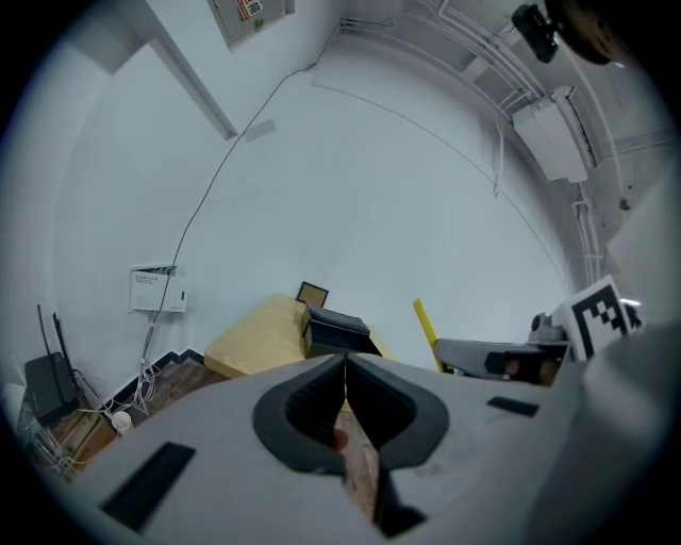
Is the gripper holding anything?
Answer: No, nothing can be seen held between the gripper's fingers.
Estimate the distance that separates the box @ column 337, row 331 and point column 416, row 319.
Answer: ~65.7 centimeters
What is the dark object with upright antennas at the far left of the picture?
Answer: It looks like a black wireless router.
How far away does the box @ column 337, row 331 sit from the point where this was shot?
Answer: ~53.9 centimeters
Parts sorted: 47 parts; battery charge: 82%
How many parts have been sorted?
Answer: 47 parts
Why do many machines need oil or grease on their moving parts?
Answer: Lubrication reduces friction and wear between parts that rub together.
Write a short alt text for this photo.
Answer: A fisheye view past a gripper's dark fingers toward a plain white wall, with cables and pipes around the room.
